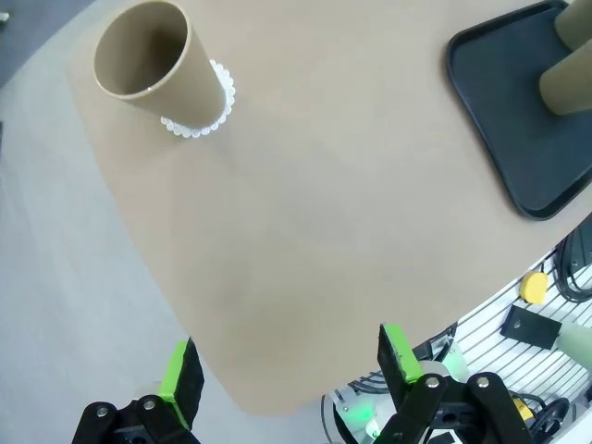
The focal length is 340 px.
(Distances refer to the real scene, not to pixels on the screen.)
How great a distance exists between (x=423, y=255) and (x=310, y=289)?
5.33 inches

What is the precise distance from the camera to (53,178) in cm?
118.9

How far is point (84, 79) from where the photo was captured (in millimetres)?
363

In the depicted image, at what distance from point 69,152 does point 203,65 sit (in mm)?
1300

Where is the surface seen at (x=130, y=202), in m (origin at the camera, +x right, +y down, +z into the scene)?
(-0.199, -0.030, 0.373)

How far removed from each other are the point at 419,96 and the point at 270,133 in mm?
181

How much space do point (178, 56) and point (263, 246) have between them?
225 millimetres

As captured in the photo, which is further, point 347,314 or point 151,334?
point 151,334

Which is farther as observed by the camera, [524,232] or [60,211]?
[60,211]

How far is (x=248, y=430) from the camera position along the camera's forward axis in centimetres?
121.2

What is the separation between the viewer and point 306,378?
37.7cm

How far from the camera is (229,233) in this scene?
37.1cm

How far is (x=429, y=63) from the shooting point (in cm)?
35.3

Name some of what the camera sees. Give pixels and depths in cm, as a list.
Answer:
- tray (518, 121): 35.0 cm
- cup (158, 65): 29.2 cm

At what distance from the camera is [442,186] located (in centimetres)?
36.1

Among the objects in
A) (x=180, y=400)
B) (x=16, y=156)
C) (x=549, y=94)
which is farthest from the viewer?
(x=16, y=156)

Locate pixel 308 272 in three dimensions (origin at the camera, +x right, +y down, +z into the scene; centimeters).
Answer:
(1.5, 5.1, 37.1)

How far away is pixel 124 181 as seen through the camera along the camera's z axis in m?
0.373
